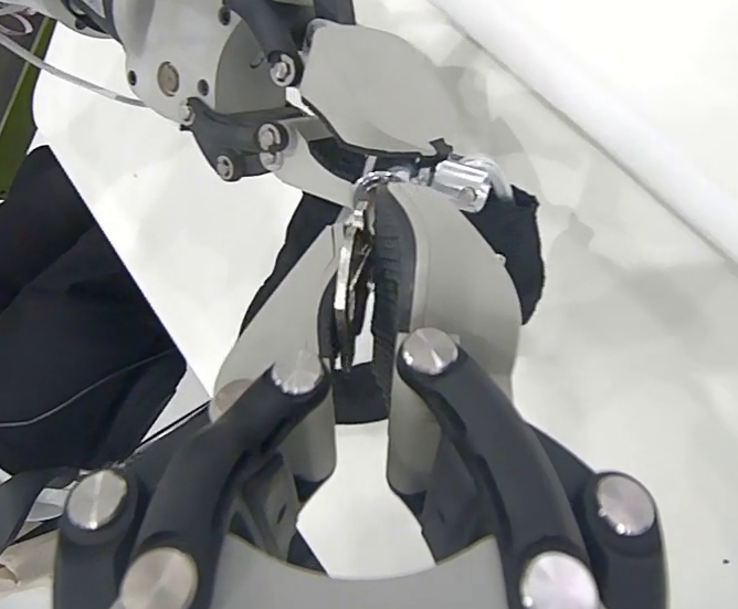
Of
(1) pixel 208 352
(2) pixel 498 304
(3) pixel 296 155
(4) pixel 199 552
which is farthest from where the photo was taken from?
(1) pixel 208 352

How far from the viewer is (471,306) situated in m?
0.098

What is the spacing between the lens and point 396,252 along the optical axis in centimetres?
10.5

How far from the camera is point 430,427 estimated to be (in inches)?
3.33

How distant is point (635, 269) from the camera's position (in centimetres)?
22.6

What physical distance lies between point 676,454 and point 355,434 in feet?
0.568

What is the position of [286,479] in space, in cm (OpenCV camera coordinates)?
(-1.3, 2.7, 8.6)

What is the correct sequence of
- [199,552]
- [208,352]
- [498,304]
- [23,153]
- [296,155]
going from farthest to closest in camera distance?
[23,153] > [208,352] > [296,155] > [498,304] > [199,552]

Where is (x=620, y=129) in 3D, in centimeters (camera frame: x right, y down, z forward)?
(9.1, -6.3, 18.4)

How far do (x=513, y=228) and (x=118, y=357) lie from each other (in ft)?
1.746

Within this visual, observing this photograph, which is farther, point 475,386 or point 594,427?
point 594,427

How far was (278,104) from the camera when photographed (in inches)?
7.35

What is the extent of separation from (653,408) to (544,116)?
0.139 m

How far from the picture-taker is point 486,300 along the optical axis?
10.0cm

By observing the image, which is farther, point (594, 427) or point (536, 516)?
point (594, 427)

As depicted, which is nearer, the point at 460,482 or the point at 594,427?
the point at 460,482

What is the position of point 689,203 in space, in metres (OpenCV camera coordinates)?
(0.111, -0.034, 0.176)

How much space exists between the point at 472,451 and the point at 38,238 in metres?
0.680

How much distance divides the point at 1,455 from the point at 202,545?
692 millimetres

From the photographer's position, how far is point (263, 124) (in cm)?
16.8

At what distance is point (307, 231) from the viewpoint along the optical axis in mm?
315

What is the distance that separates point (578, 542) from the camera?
0.066 m

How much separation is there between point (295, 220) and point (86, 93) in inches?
10.66
